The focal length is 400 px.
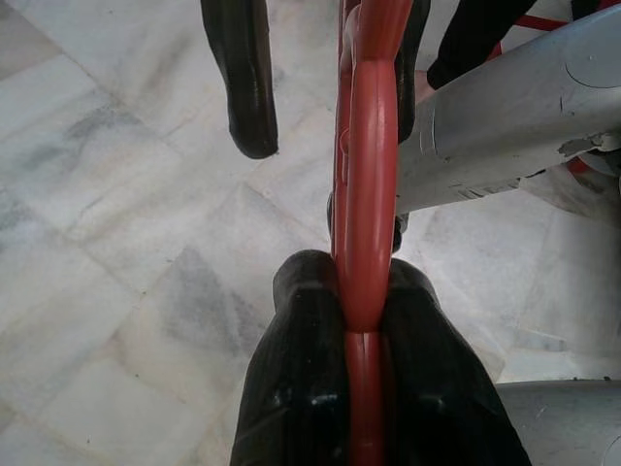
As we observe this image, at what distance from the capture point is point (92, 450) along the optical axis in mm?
708

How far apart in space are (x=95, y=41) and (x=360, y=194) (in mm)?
1101

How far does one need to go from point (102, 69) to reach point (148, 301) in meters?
0.56

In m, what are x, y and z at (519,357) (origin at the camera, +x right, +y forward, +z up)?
(0.467, 0.889, -0.281)

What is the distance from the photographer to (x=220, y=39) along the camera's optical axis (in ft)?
0.37

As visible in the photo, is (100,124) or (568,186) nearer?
(100,124)

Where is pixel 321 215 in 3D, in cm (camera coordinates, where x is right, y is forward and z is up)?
(1.7, 87.8, 4.2)

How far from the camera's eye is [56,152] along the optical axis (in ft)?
2.77

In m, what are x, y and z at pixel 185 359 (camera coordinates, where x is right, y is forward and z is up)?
(-0.250, 0.766, -0.245)

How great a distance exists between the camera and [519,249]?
0.96 m

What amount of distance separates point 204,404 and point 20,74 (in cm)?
83.6

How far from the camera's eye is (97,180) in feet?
2.75

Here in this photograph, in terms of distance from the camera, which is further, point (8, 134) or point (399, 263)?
point (8, 134)

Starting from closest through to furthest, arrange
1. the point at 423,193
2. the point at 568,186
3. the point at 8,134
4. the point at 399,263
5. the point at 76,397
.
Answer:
the point at 399,263 < the point at 423,193 < the point at 76,397 < the point at 8,134 < the point at 568,186

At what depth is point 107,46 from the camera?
3.037ft

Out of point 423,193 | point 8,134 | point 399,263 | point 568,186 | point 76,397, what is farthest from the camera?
point 568,186

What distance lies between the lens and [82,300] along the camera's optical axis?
772 millimetres

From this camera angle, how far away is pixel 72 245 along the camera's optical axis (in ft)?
2.62

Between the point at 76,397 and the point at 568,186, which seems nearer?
the point at 76,397

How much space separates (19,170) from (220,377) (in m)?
0.61

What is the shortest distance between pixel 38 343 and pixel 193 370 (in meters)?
0.30

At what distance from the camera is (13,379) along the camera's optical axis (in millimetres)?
723

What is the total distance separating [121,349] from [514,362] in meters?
0.84
